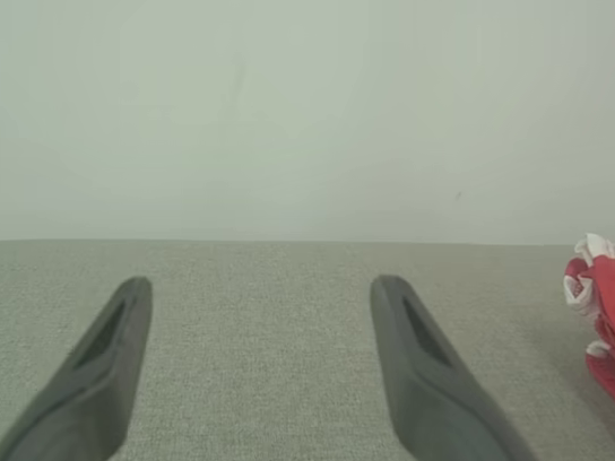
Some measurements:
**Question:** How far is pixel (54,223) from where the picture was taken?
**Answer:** About 0.632 m

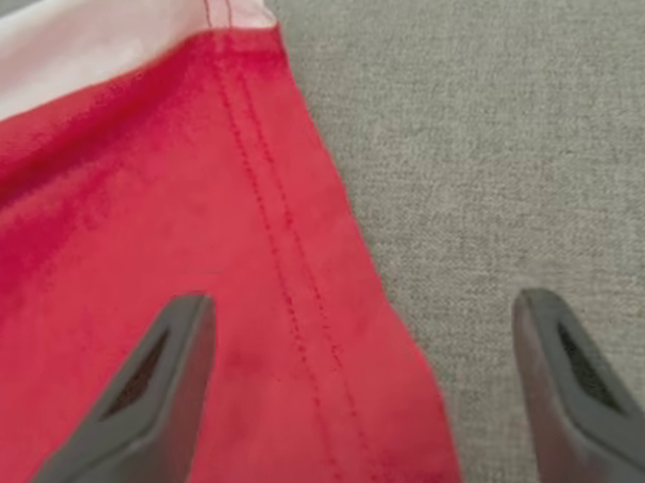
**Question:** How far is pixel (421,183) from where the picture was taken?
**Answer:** About 0.164 m

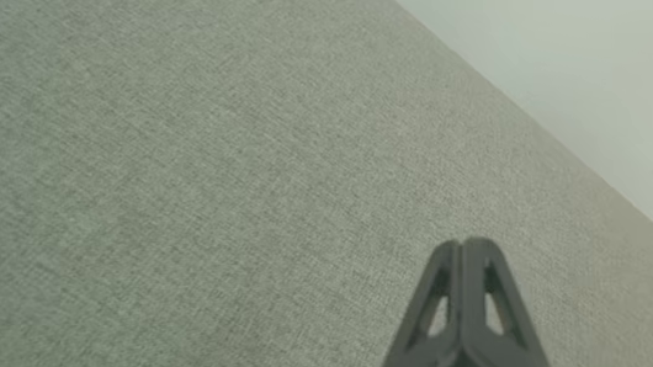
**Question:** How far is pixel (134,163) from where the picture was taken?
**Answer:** About 0.214 m

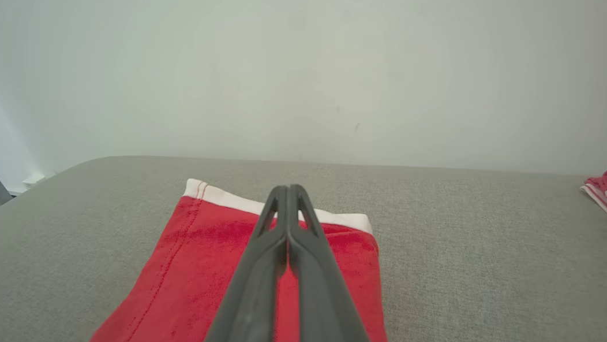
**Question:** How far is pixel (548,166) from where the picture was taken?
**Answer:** About 0.449 m

